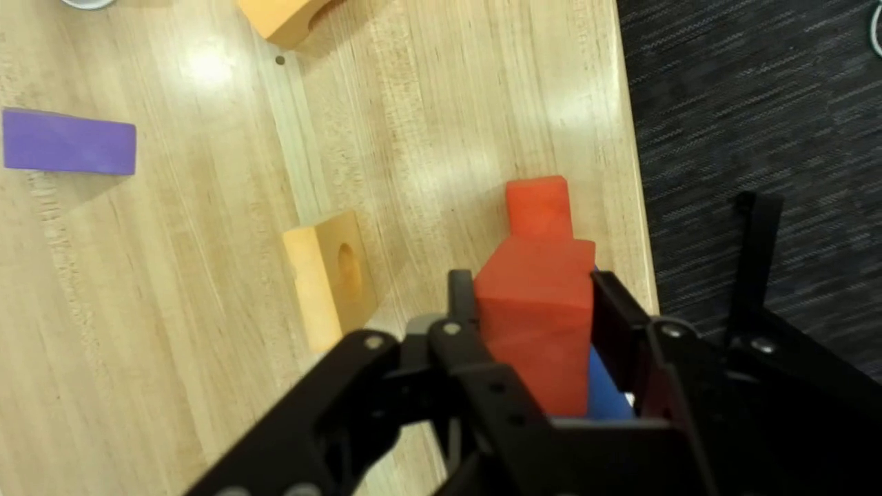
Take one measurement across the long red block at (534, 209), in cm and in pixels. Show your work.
Real span ≈ 3.7 cm
Edges: (508, 213), (569, 206)
Span in pixels = sqrt((569 - 508)^2 + (213 - 206)^2) = 61 px
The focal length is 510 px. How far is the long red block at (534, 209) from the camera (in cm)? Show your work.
Depth = focal length * real span / span in pixels = 510 * 3.7 / 61 = 30.9 cm
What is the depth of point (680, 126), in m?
1.237
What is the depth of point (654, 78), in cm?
122.5
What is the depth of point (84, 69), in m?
0.371
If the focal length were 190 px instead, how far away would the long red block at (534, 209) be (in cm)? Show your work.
Depth = focal length * real span / span in pixels = 190 * 3.7 / 61 = 11.5 cm
